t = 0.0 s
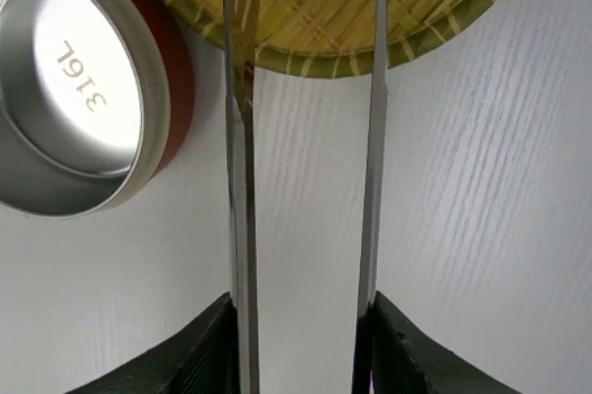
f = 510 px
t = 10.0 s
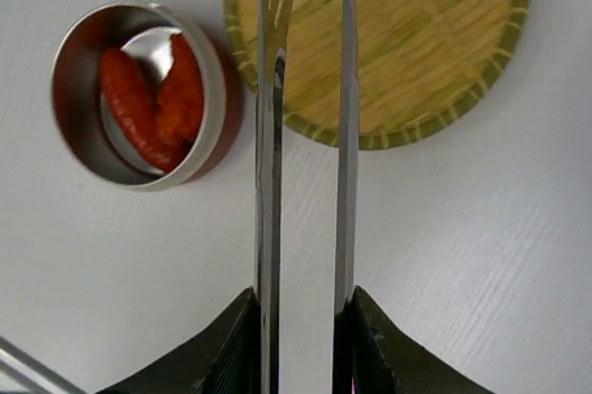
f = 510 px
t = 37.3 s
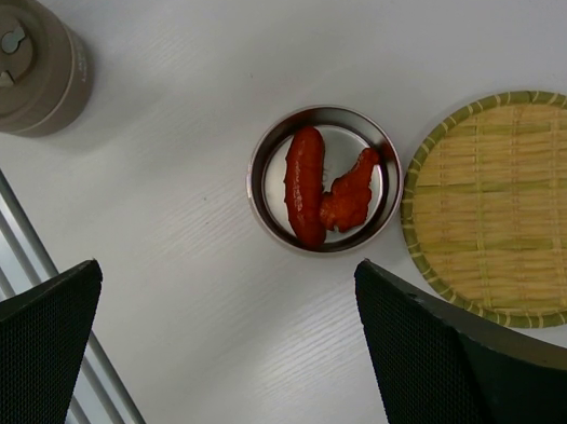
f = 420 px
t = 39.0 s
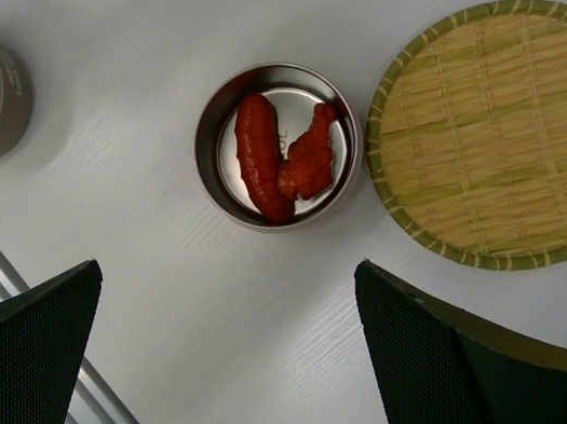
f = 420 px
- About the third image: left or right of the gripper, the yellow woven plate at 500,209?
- Right
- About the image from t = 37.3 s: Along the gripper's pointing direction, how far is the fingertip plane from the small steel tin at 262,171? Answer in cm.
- Around 17.5 cm
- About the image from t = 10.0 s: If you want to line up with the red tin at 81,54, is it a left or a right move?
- Left
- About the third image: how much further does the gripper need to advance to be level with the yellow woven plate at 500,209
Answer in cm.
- Around 13.2 cm
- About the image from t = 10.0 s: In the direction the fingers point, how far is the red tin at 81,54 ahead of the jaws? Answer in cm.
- Around 21.5 cm
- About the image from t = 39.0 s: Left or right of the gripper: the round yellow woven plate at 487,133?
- Right
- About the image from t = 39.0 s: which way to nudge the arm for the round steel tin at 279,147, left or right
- Right
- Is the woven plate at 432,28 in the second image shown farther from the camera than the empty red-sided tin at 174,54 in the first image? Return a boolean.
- True
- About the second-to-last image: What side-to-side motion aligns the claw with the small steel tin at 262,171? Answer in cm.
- Right: 2.7 cm
